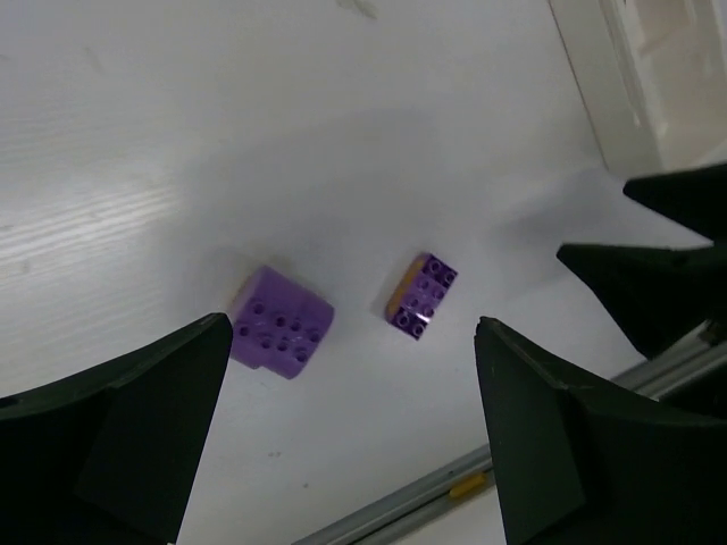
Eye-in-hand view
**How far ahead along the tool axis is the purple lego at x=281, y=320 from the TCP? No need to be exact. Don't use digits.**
Three inches.

